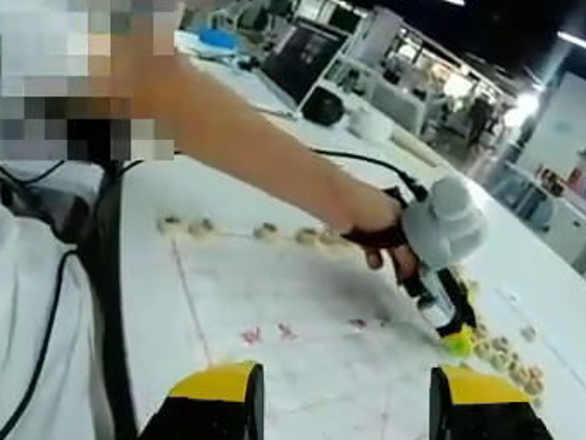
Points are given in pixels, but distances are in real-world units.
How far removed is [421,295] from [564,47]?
548.2cm

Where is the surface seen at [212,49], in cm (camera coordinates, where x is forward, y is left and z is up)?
(128.2, 32.9, 65.1)

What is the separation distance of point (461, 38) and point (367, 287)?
515.1 centimetres

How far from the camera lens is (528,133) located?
4.228 m

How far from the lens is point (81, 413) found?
20.1 centimetres

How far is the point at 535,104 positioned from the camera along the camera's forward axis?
408.9 cm

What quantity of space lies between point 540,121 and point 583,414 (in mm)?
5219

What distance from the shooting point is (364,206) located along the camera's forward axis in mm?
351

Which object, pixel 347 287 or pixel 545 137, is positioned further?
pixel 545 137

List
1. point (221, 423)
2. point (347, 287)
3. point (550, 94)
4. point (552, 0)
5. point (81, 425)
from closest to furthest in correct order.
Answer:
point (221, 423) < point (81, 425) < point (347, 287) < point (552, 0) < point (550, 94)

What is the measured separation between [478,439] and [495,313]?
51.3cm

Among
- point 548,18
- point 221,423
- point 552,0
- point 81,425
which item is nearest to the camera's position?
point 221,423

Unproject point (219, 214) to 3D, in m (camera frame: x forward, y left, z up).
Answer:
(0.438, 0.089, 0.006)

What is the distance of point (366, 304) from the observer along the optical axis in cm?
40.3

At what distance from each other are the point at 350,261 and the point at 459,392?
381 mm

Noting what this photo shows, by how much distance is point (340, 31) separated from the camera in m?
0.863

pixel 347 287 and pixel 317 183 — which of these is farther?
pixel 347 287

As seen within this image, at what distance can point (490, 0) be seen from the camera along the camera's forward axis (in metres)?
3.470

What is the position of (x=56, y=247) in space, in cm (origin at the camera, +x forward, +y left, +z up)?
(32.0, 24.8, -3.2)

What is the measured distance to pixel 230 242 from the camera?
403 millimetres

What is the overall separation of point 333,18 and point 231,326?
17.894 ft

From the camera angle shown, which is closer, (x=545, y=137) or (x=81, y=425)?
(x=81, y=425)

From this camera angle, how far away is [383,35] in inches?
182.14
